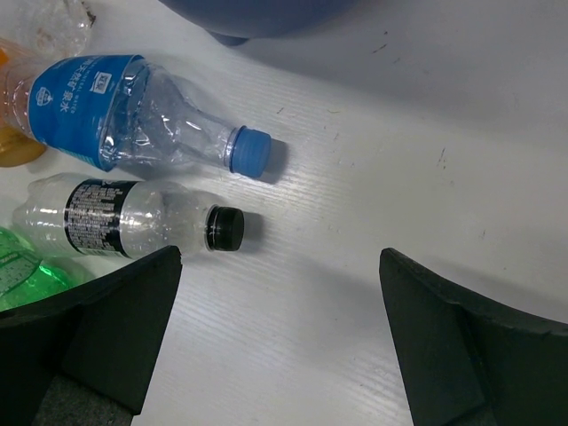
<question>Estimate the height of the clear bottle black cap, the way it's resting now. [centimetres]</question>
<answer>About 3.6 cm</answer>
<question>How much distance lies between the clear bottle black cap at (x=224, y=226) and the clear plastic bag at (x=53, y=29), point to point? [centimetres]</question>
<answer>About 25.2 cm</answer>
